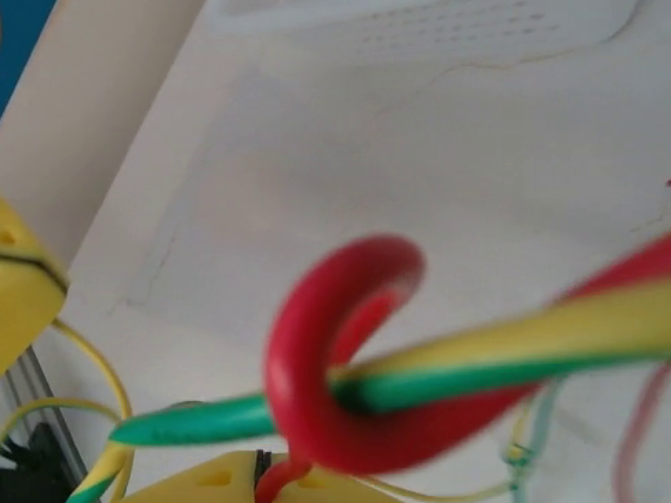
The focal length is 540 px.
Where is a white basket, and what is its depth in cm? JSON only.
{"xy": [356, 7], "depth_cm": 24.6}
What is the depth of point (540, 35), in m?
0.258
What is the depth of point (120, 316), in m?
0.534
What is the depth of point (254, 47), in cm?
51.6
